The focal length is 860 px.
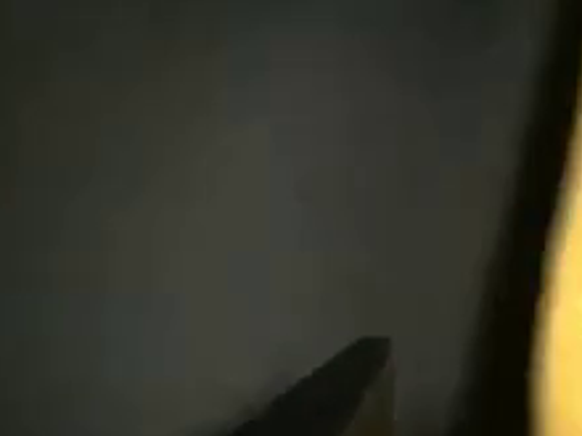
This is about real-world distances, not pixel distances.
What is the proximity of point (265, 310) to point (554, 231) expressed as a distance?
0.181 feet

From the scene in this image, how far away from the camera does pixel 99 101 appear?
0.135 m

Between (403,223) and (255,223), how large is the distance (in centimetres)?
2.5

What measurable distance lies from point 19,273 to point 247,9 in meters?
0.058

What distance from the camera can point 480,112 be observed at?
15.5 centimetres

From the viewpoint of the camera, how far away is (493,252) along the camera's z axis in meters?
0.144

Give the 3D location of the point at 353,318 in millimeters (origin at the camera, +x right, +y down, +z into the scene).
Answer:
(10, 15, 132)

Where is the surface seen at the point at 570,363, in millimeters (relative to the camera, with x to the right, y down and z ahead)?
(44, 23, 132)

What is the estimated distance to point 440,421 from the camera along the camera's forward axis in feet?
0.423

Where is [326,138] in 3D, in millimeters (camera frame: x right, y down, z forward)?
(6, -13, 143)

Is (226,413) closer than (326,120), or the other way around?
(226,413)

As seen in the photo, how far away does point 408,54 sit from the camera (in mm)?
155

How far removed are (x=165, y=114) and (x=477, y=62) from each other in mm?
60

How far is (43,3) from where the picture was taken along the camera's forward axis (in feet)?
0.454

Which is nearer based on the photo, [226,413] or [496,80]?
[226,413]

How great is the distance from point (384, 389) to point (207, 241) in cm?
4.6

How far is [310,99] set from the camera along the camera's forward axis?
5.73 inches

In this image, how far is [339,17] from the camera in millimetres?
154

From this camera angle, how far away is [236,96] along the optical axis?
14.2 cm

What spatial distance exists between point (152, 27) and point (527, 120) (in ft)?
0.225
